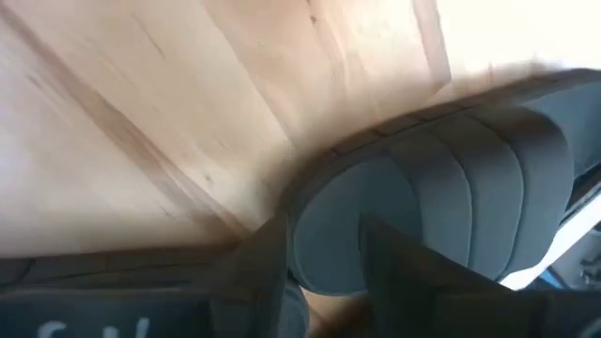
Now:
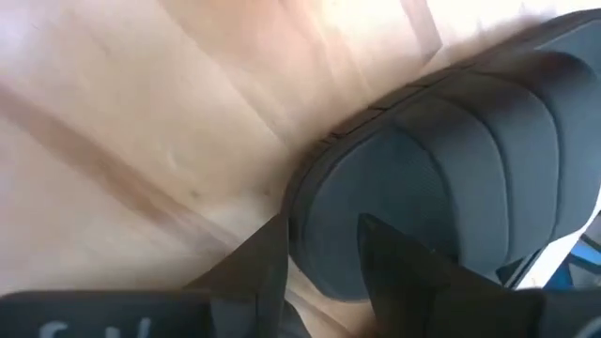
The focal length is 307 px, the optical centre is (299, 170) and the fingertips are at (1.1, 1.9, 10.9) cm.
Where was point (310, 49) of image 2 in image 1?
[331, 66]
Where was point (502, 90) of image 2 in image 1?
[487, 139]
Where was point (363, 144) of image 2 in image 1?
[358, 166]
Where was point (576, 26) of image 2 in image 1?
[574, 85]
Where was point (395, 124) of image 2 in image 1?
[389, 152]
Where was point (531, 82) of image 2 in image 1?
[509, 137]
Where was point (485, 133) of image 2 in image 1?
[463, 177]
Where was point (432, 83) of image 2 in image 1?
[430, 118]
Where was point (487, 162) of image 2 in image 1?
[459, 203]
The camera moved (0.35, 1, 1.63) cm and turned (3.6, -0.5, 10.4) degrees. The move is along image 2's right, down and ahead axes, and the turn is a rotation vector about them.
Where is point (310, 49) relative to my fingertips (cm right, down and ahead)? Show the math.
Same point in image 1: (331, 66)
Lens distortion: small
Without the rotation = (331, 66) rotated by (-3.6, 0.5, -10.4) degrees = (316, 83)
Shift in y = 83 - 49 = 34 px
Pixels from centre = 83 - 170 = -87 px
Depth = (focal length * move down - pixels from centre * move ahead) / shift = (307 * 1 - (-87) * 1.63) / 34 = (307 - (-141.81)) / 34 = 448.81 / 34 = 13.2 cm
Right of the camera = (x - centre x) * depth / focal length = (310 - 299) * 13.2 / 307 = 0.5 cm
Down from the camera = (y - centre y) * depth / focal length = (49 - 170) * 13.2 / 307 = -5.2 cm
Offset = (right, down, depth) - fingertips = (0.5, -5.2, 13.2) - (1.1, 1.9, 10.9) = (-0.6, -7.1, 2.3) cm
If I closed now, would that point be between the fingertips? no
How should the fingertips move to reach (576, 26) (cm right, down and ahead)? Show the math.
Same point in image 1: (574, 85)
Lens distortion: small
Without the rotation = (574, 85) rotated by (-3.6, 0.5, -10.4) degrees = (555, 57)
Shift in y = 57 - 26 = 31 px
Pixels from centre = 57 - 170 = -113 px
Depth = (focal length * move down - pixels from centre * move ahead) / shift = (307 * 1 - (-113) * 1.63) / 31 = (307 - (-184.19)) / 31 = 491.19 / 31 = 15.8 cm
Right of the camera ≈ 14.4 cm
Down from the camera ≈ -7.5 cm
Offset = (right, down, depth) - fingertips = (14.4, -7.5, 15.8) - (1.1, 1.9, 10.9) = (13.3, -9.4, 4.9) cm
If I closed now, would that point be between the fingertips? no
